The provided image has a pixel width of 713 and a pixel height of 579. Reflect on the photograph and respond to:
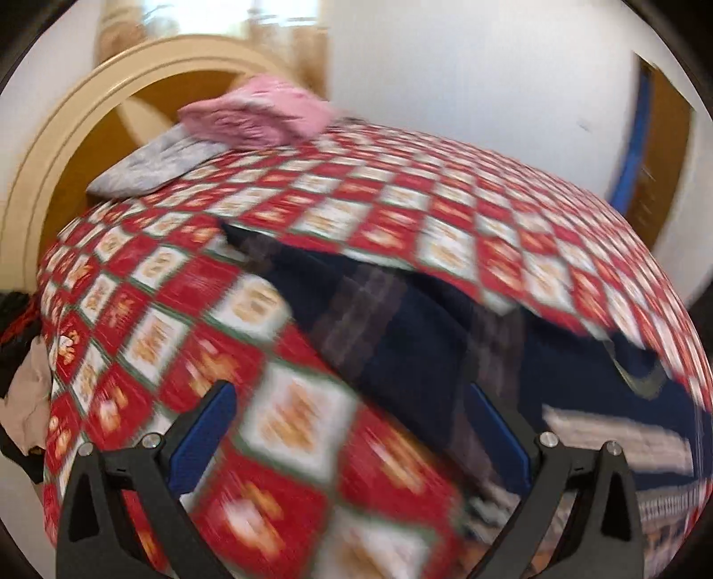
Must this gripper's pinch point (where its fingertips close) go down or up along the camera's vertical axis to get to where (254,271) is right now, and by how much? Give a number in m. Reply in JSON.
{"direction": "up", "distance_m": 0.073}

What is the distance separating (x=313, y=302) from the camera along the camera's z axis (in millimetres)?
265

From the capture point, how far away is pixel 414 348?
9.11 inches

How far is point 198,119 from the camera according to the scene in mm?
688

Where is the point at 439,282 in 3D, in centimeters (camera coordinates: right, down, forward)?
(10.1, -2.4, 29.2)

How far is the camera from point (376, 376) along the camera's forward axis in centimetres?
21.2

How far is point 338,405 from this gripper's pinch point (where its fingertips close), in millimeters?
87

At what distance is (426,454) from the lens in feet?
0.583

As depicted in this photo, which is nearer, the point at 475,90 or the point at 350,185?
the point at 350,185

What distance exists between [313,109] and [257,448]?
1.123 m

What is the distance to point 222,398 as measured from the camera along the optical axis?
0.302 ft

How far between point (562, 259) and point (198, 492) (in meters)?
0.600

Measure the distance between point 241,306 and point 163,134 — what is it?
3.005ft

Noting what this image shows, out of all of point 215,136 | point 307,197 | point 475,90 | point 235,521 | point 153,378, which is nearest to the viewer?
point 235,521

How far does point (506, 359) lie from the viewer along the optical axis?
0.220 meters

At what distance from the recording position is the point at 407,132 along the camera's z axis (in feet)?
3.633

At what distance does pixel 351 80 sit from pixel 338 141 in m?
1.209

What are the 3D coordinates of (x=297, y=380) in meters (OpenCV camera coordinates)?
(-0.042, 0.063, 0.218)

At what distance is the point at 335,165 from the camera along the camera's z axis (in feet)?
2.026

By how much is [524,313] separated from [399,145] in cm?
81.5

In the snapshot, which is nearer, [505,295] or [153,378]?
[153,378]

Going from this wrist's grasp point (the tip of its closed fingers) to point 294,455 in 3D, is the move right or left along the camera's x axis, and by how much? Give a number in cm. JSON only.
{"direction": "left", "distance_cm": 4.0}

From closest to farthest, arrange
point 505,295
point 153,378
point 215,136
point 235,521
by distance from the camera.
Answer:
point 235,521, point 153,378, point 505,295, point 215,136

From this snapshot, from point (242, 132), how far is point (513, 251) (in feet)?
2.775

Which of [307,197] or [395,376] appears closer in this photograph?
[395,376]

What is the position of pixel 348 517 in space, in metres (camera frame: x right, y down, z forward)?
(0.000, 0.150, 0.149)

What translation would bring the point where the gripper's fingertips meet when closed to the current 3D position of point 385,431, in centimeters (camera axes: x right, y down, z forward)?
(2.8, 6.2, 6.0)
